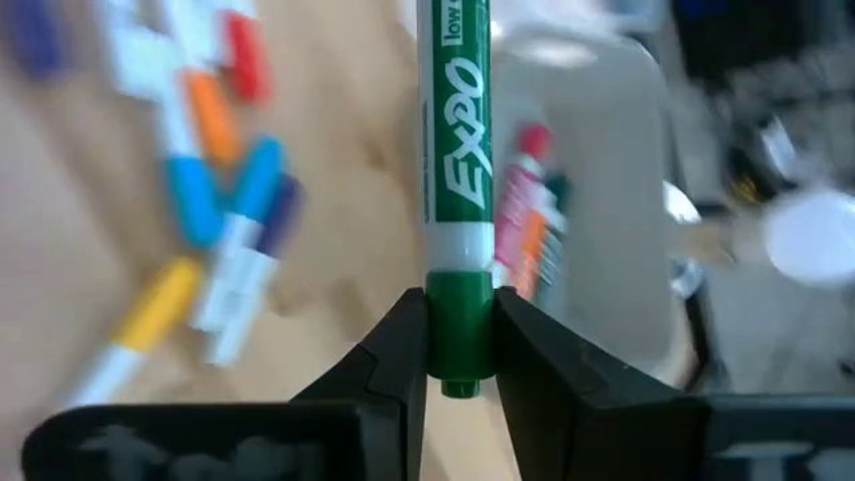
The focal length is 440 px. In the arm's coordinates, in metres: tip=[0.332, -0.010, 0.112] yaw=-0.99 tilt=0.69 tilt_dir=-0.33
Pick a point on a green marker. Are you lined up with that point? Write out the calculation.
Green marker: at (456, 174)
Going straight down, the gripper lands at: (301, 286)
Error right in the image ≈ -0.011 m (as if seen from straight overhead; perspective puts the point's pixel right of the landing spot)
Error up in the image ≈ 0.032 m
Image right, in the arm's axes = (cos(yaw), sin(yaw)) = (cos(-0.99), sin(-0.99)) = (0.549, -0.836)
Image up, in the arm's axes = (-sin(yaw), cos(yaw)) = (0.836, 0.549)
Move = error right × image right + error up × image up = -0.011 × (0.549, -0.836) + 0.032 × (0.836, 0.549) = (0.021, 0.027) m
Target = tip + move = (0.332, -0.010) + (0.021, 0.027) = (0.353, 0.017) m
Length of the move = √(0.021² + 0.027²) = 0.034 m
Lined up (within 0.02 m)? 0.034 ≥ 0.02, so no
